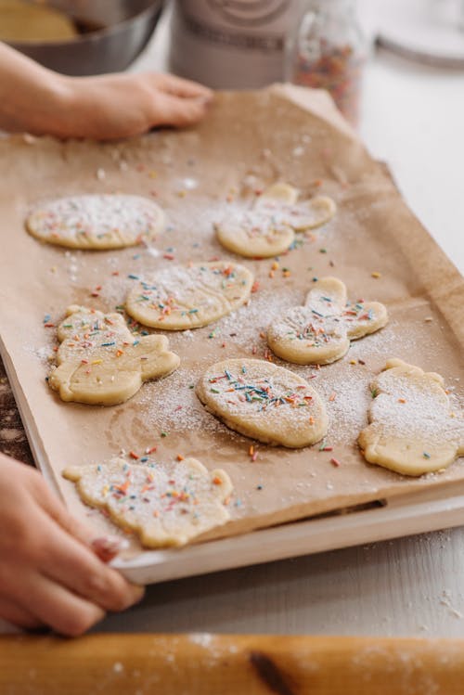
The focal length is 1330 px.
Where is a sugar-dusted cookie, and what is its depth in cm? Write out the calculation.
Position in the image: (156, 498)
Opposite edges: (63, 474), (226, 509)
Span in the image = √((226 - 63)² + (509 - 474)²) = 167 px
Real span ≈ 8.0 cm
Distance = focal length × real span / span in the image = 1330 × 8.0 / 167 = 63.7 cm
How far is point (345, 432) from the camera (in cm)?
68.6
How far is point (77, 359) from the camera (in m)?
0.725
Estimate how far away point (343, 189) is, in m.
0.897
